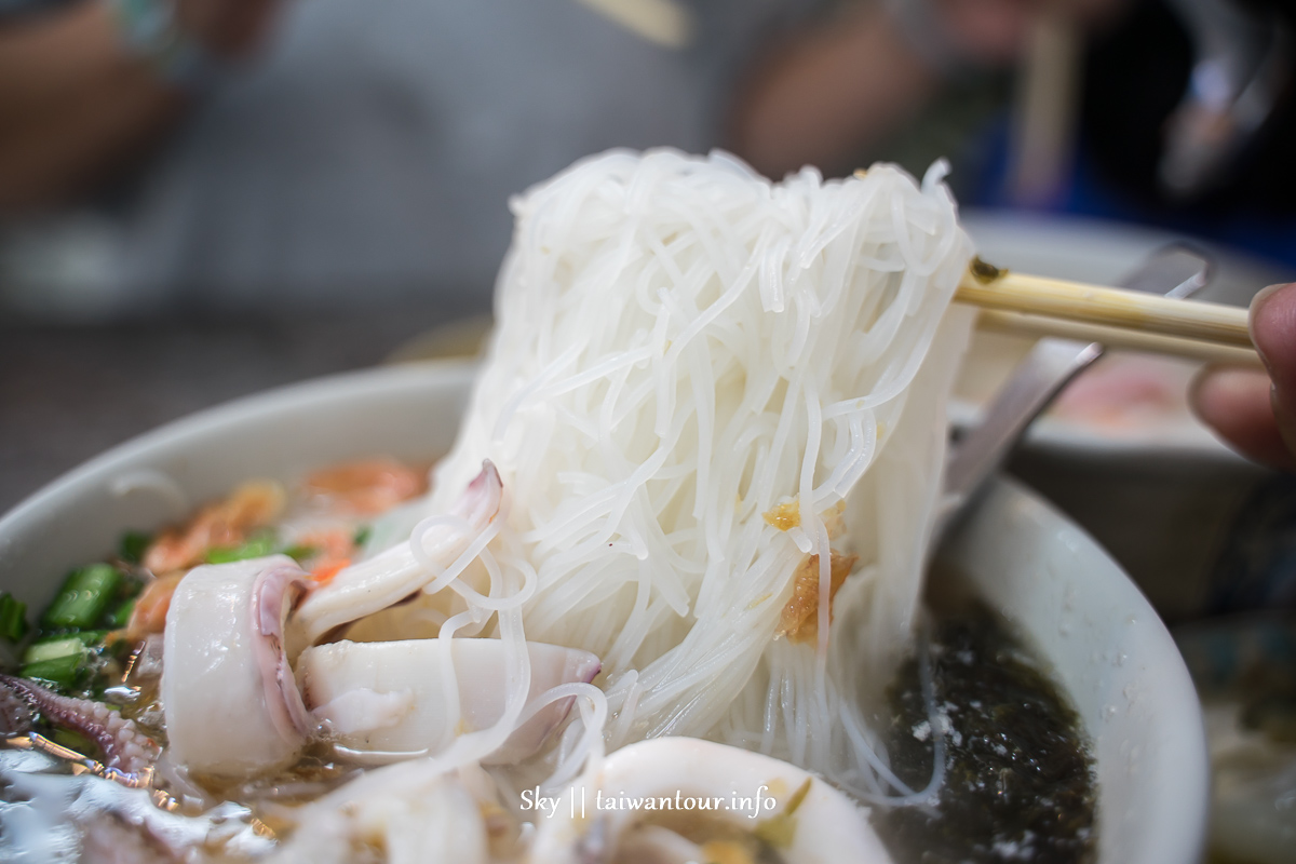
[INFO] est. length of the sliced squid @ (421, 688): 4.2 cm
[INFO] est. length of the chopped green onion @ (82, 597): 1.5 cm
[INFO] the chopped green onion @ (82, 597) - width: 0.8 cm
